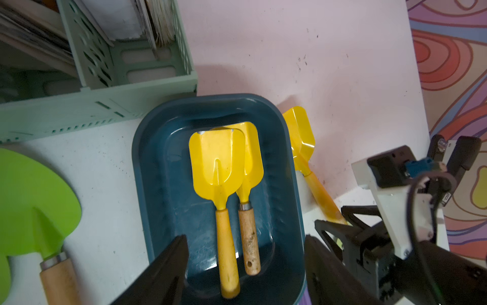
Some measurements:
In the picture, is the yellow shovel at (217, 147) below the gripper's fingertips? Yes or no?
No

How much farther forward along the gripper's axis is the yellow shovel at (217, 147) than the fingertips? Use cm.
13.0cm

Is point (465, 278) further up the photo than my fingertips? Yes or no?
No

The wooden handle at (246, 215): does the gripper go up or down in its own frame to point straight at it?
Down

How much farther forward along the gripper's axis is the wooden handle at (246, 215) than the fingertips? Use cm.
10.3cm

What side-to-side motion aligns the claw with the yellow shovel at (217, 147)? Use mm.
Left: 34mm

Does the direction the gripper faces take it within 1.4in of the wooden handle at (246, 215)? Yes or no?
No

